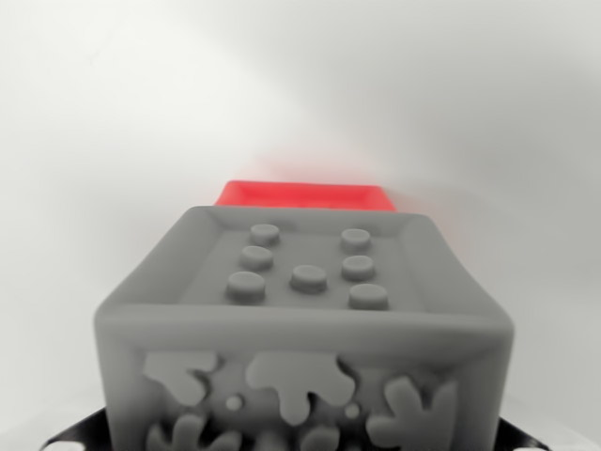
Could you tell me how far apart the spot at <15, 119> and the spot at <379, 154> really are, in millimeters?
Approx. 122 mm.
Could you tell me how far apart the spot at <381, 125> and the spot at <33, 218> really are, in millimeters?
Approx. 126 mm.
Could you tell me how far apart the spot at <142, 239> and the spot at <21, 33> really are, in millimeters?
Approx. 76 mm.
Which has the larger distance to the camera, the spot at <194, 342> or the spot at <379, 154>?
The spot at <379, 154>.
Estimate how far from the lens the spot at <33, 218> is. In millimeters, please.
Approx. 169 mm.
How far into the scene is the spot at <15, 119>, counting from the camera, in millimeters?
Approx. 159 mm.
Estimate the camera's range to the spot at <381, 125>. In millimeters, please.
Approx. 158 mm.
